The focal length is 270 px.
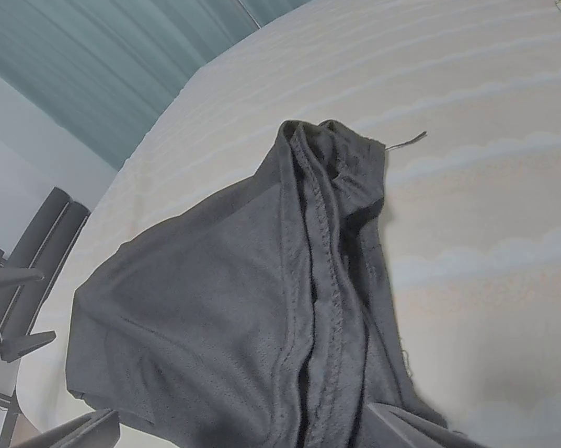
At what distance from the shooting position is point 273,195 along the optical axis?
0.517 ft

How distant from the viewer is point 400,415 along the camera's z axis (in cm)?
7.1

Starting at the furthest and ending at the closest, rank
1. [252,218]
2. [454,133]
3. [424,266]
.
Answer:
[454,133]
[252,218]
[424,266]

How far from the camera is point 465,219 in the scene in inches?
5.48

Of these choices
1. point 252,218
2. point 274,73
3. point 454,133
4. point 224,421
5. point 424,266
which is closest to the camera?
point 224,421

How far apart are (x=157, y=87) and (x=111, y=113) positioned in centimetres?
44.5

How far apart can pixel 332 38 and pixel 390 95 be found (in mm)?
290

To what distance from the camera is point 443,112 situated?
0.202 metres

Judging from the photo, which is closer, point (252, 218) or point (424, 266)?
point (424, 266)

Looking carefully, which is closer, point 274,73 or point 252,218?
point 252,218

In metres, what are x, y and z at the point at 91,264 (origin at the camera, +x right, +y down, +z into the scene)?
(-0.332, 0.061, 0.404)

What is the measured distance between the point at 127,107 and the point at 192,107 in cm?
144.4

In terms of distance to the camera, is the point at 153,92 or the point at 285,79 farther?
the point at 153,92

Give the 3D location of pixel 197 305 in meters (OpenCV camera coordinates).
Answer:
(-0.049, 0.048, 0.151)

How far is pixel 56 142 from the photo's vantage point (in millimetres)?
1671

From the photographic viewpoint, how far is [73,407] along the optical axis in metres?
0.190

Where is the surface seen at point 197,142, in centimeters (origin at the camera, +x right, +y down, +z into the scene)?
(-13.8, -14.3, 45.1)

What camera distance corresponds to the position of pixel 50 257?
1455 mm

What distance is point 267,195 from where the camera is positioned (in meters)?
0.161

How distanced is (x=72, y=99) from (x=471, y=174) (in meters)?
2.361

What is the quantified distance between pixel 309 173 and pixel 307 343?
8.8cm

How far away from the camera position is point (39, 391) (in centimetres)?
24.8

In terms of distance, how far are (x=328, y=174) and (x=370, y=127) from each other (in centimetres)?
10.7
